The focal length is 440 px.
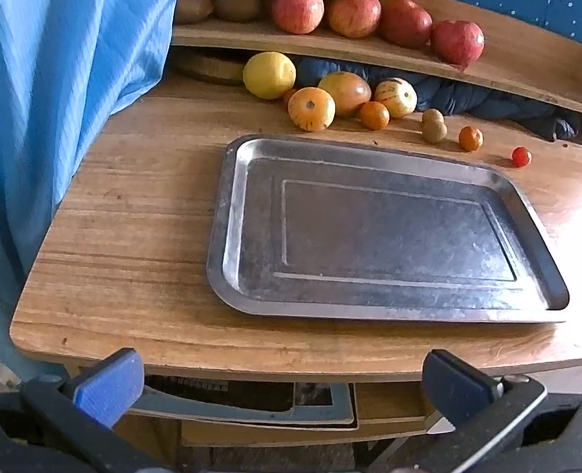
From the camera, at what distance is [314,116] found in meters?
0.423

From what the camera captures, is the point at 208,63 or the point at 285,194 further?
the point at 208,63

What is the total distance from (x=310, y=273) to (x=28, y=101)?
27.2 centimetres

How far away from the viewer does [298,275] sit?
0.296 m

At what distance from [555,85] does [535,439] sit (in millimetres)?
624

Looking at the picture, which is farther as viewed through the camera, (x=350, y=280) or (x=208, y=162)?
(x=208, y=162)

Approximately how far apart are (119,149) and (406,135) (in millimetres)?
304

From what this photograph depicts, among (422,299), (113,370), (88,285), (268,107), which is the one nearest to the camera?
(113,370)

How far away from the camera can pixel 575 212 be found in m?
0.413

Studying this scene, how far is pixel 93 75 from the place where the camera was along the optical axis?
13.96 inches

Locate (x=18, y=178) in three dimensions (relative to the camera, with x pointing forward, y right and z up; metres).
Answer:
(0.330, -0.241, 0.053)

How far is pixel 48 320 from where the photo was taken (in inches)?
9.35

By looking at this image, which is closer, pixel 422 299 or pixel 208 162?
pixel 422 299

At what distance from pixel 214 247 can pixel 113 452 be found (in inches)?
8.82

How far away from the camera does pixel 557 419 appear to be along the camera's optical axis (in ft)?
0.250

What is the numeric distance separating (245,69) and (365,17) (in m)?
0.158

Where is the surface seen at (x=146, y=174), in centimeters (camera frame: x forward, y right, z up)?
(35.3, -12.2, 5.3)

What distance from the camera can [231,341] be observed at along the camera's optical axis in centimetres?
25.1

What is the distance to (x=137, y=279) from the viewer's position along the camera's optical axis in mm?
272

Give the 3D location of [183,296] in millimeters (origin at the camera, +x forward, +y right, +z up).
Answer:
(268, -68, -38)

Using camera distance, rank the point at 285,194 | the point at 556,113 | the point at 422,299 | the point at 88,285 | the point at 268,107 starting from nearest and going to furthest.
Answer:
the point at 88,285 → the point at 422,299 → the point at 285,194 → the point at 268,107 → the point at 556,113

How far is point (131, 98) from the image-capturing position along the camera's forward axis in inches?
17.22

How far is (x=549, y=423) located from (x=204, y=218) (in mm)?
280
